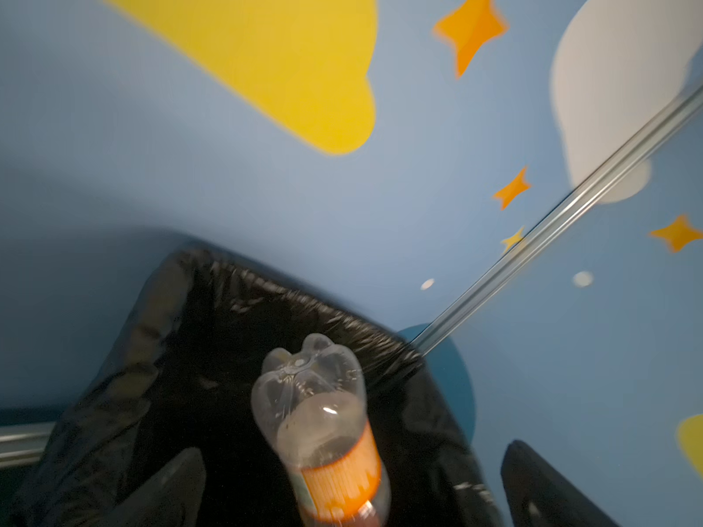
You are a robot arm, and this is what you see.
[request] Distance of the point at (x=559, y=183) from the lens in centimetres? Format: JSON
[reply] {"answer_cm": 46.8}
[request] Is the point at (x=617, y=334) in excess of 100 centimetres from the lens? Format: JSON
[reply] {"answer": false}
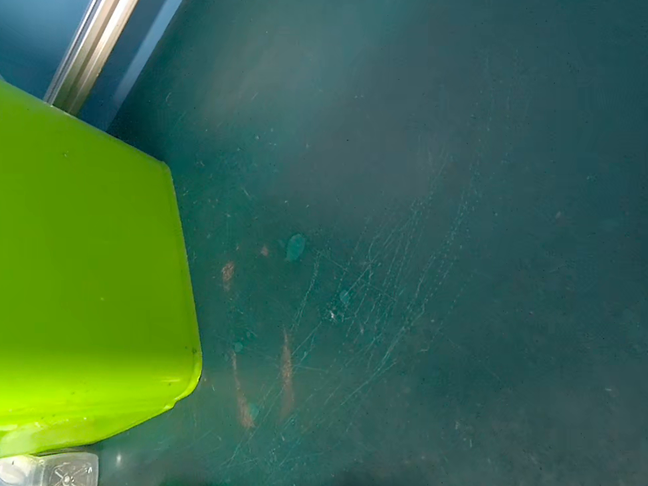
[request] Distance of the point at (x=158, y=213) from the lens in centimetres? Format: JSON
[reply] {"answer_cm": 39.5}
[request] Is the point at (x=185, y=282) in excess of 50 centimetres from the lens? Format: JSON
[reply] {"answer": false}
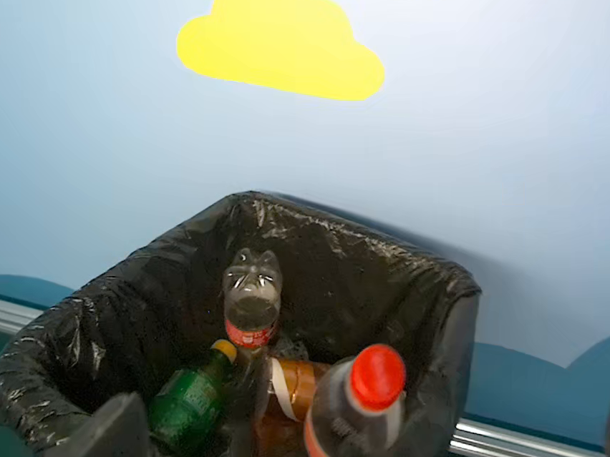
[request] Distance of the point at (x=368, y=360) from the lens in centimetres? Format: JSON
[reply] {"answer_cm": 39.2}
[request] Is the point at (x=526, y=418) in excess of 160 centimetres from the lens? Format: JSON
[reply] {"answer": false}
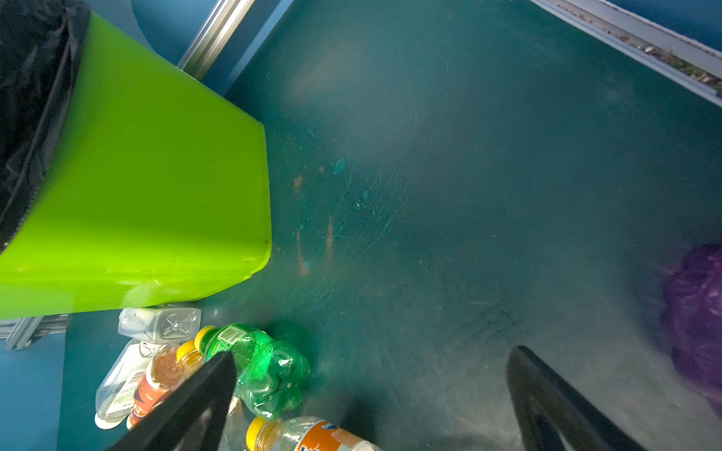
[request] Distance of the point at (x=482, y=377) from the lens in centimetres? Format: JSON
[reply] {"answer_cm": 21.5}
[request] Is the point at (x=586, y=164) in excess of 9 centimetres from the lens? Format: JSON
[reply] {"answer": true}
